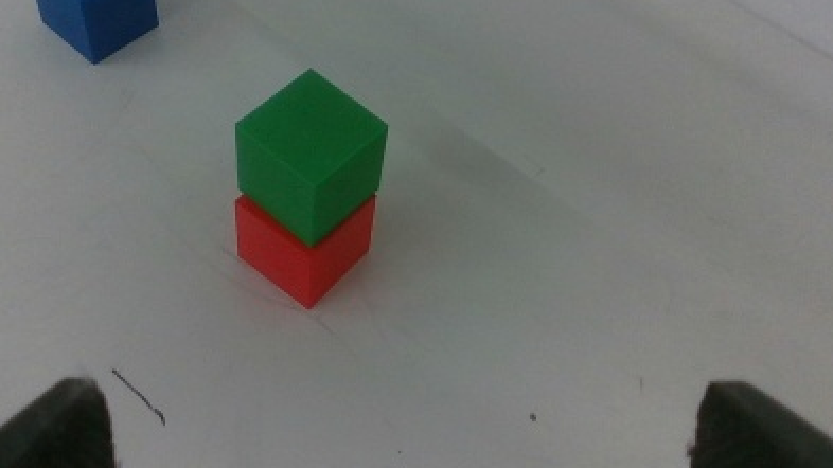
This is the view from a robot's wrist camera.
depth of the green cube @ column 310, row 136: 16.8 inches
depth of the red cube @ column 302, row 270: 18.6 inches
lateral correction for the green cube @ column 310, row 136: 1.1 inches left
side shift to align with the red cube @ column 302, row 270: 1.4 inches left
